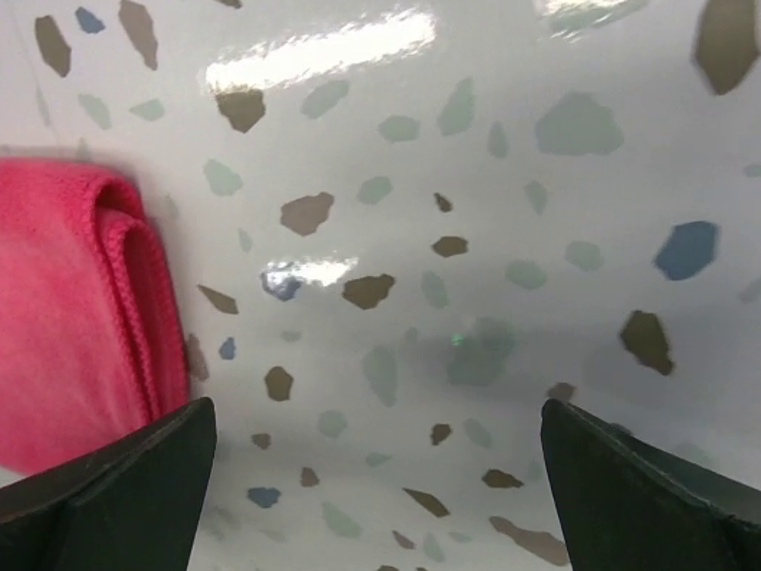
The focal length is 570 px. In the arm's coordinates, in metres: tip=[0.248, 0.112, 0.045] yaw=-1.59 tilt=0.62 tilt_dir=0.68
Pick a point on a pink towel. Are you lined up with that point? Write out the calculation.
Pink towel: pixel (46, 337)
Going straight down, the gripper lands at: (427, 359)
Offset right in the image ≈ -0.164 m
Offset up in the image ≈ -0.016 m, after correcting for the viewing angle (in raw pixels, the point is above the landing spot)
Image right, in the arm's axes = (cos(yaw), sin(yaw)) = (cos(-1.59), sin(-1.59)) = (-0.019, -1.000)
Image up, in the arm's axes = (-sin(yaw), cos(yaw)) = (1.000, -0.019)
Move = offset right * image right + offset up * image up = -0.164 * (-0.019, -1.000) + (-0.016) * (1.000, -0.019) = (-0.013, 0.164) m
Goal = tip + move = (0.248, 0.112) + (-0.013, 0.164) = (0.235, 0.276) m
Length of the move = sqrt((-0.013)^2 + 0.164^2) = 0.165 m
Lined up (within 0.02 m)? 0.165 >= 0.02, so no
